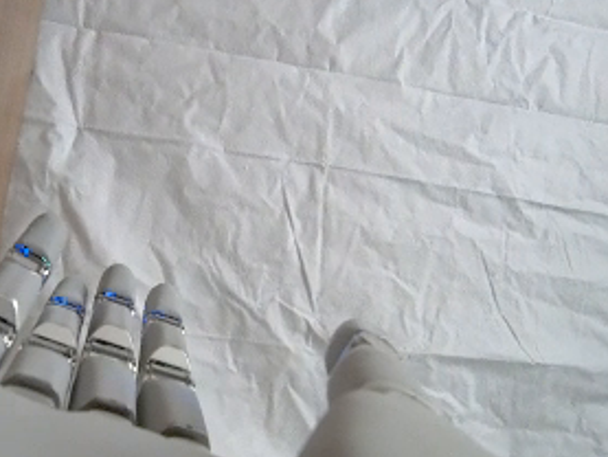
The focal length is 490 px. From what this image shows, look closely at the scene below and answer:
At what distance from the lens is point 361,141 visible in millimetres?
654

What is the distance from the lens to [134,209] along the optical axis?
524 mm

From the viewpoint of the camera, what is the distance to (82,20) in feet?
1.789

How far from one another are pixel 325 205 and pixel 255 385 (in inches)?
8.56

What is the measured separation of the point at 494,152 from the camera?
73.0 cm

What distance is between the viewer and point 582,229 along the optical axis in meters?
0.764

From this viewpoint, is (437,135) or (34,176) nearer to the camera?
(34,176)

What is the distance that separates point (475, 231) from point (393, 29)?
0.259 meters

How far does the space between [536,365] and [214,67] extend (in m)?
0.532

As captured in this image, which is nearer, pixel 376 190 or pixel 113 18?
pixel 113 18

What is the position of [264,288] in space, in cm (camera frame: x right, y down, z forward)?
(-4.9, 6.6, 56.8)

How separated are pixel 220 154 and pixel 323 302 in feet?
0.661

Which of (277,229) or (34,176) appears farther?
(277,229)

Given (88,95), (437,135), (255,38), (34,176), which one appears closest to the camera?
(34,176)

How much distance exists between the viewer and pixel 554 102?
0.782m

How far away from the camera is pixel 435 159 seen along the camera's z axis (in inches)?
27.23

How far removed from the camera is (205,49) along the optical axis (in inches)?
23.46

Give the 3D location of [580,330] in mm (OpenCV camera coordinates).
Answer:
(345, 130, 735)

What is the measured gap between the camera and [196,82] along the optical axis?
0.583 m

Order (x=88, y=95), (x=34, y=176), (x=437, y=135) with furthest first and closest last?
(x=437, y=135) > (x=88, y=95) > (x=34, y=176)

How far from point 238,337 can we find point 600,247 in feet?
1.681

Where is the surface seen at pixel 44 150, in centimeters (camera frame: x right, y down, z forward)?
(-28.2, -8.1, 49.2)

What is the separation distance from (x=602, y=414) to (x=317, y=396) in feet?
1.300
